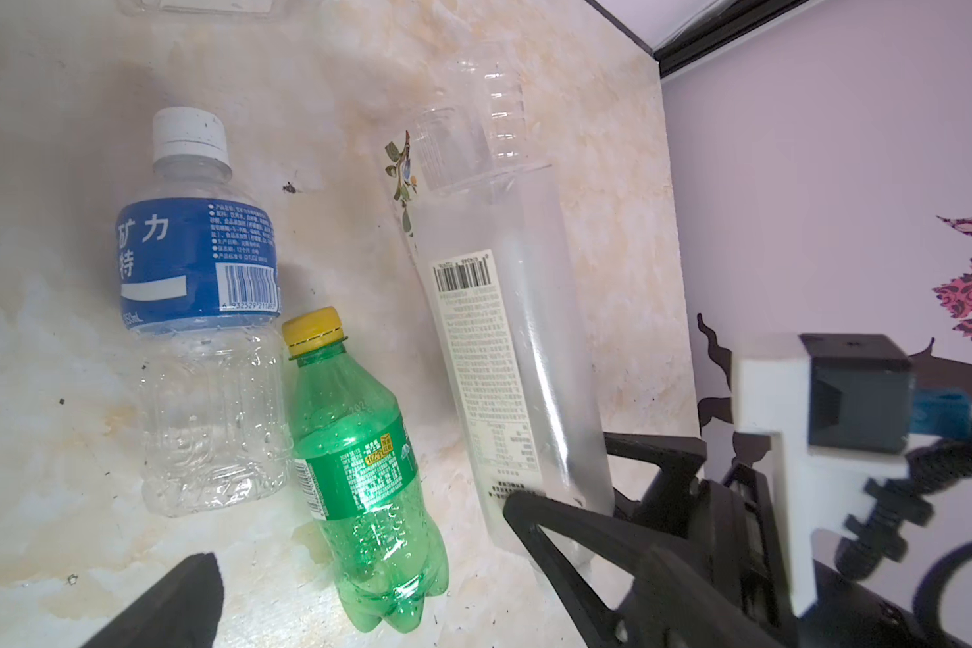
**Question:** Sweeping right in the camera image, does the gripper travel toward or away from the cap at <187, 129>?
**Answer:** Away from

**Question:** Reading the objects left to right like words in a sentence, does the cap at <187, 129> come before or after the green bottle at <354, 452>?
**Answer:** Before

